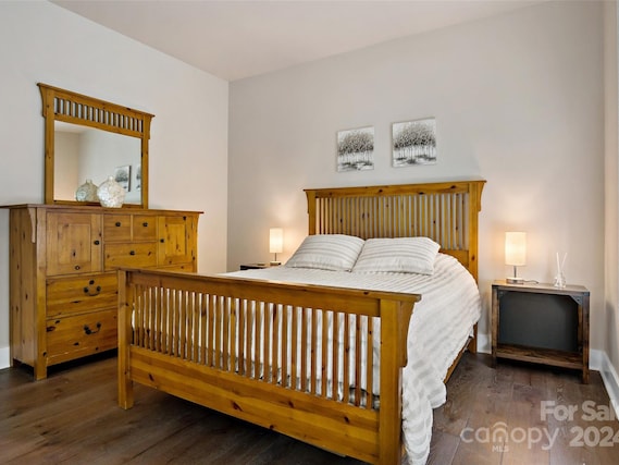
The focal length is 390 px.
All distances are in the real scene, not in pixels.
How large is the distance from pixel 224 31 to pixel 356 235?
2.28 meters

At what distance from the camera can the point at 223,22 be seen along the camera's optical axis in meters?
3.45

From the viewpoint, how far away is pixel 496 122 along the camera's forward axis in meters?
3.31

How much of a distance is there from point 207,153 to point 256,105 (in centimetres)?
82

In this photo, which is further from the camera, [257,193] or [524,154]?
[257,193]

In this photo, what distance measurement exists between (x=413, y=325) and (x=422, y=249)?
153 cm

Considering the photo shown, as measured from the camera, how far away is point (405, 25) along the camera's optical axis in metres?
3.52

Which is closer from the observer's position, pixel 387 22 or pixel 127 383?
pixel 127 383

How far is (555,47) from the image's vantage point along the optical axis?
10.2 feet

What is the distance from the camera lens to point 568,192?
3.05 meters

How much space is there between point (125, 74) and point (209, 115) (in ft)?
3.57

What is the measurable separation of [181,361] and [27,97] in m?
2.49

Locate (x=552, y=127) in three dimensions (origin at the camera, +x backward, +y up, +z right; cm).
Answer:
(-310, 82, 191)

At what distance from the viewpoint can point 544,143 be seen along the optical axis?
123 inches

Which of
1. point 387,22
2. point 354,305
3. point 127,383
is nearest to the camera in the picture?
point 354,305

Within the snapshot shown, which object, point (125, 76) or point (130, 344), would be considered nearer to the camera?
point (130, 344)

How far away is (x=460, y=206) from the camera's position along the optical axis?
11.2 ft

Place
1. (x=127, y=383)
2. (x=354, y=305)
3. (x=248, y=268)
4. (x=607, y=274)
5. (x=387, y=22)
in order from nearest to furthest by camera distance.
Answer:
(x=354, y=305), (x=127, y=383), (x=607, y=274), (x=387, y=22), (x=248, y=268)

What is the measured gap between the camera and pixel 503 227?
10.8 feet

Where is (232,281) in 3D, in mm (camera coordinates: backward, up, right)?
(-1845, -231, -366)

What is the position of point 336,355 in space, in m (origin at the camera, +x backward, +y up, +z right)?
(-1.57, -0.49, 0.11)

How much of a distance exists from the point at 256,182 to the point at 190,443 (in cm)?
324

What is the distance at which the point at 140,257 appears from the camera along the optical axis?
334 centimetres
